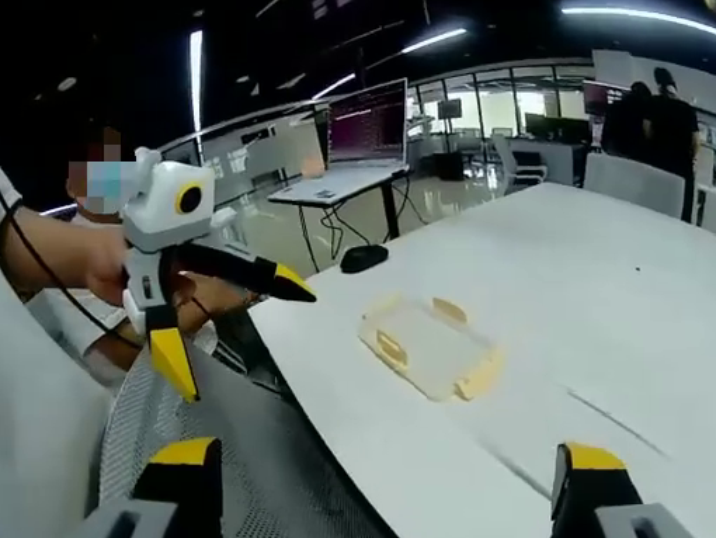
- What's the camera's distance to the spot at pixel 317,92, in mm? Digits only.
= 5096
- What's the distance from my viewpoint to the spot at pixel 577,502, in mm? Digits only.
= 44
- Checking: how far is the spot at pixel 622,336 from my camera right now, in mm? Digits only.
= 260
- The spot at pixel 514,62 to the spot at pixel 622,336, how far, in mm? Digits only.
= 5412
- What distance is the spot at pixel 514,62 from the camera at, in mm? Digits only.
= 3583
- The spot at pixel 591,403 to the spot at pixel 635,327, how far, in mm? Digits only.
= 161
